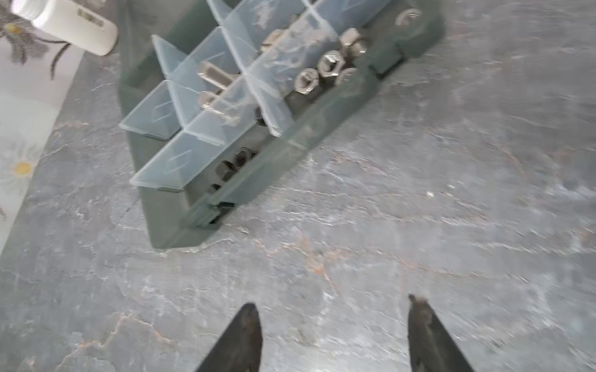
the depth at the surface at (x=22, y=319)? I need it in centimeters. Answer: Around 49.5 cm.
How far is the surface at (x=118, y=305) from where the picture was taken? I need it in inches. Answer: Around 15.8 in.
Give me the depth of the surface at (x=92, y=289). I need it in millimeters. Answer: Around 431 mm.
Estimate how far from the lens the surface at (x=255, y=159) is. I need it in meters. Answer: Around 0.265 m.
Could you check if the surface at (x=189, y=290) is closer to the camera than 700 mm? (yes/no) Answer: Yes.
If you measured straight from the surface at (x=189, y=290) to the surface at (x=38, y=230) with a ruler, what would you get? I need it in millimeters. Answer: Around 305 mm.
